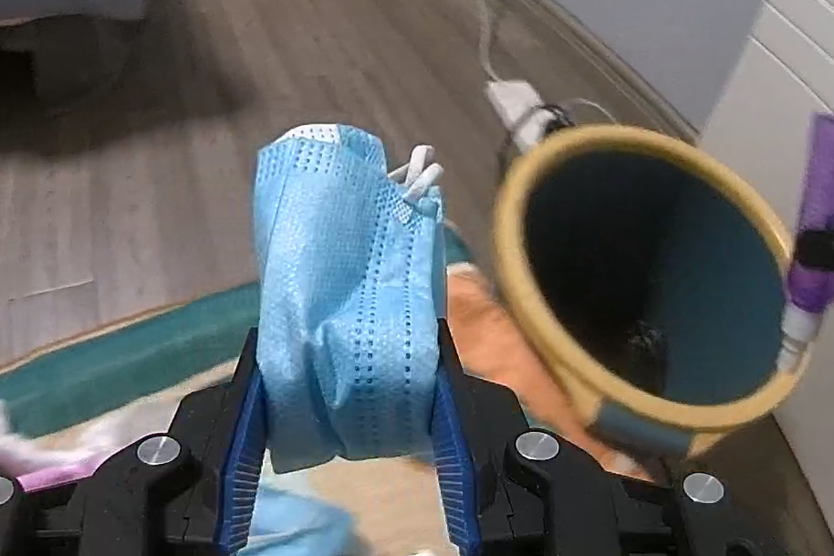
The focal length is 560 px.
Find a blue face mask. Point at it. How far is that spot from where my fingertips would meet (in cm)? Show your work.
Where the fingertips would meet: pixel (351, 350), depth ~ 13.1 cm
Blue face mask: pixel (349, 237), depth ~ 12.9 cm
Ahead = object depth - fingertip depth = 12.9 - 13.1 = -0.2 cm
Right of the fingertips ~ -0.1 cm
Down from the fingertips ~ -2.7 cm
Straight-line distance = sqrt(ahead**2 + right**2 + down**2) = sqrt((-0.2)**2 + (-0.1)**2 + (-2.7)**2) = 2.7 cm
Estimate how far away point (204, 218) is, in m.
0.669
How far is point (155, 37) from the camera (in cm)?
94.1
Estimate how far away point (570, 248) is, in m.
0.469
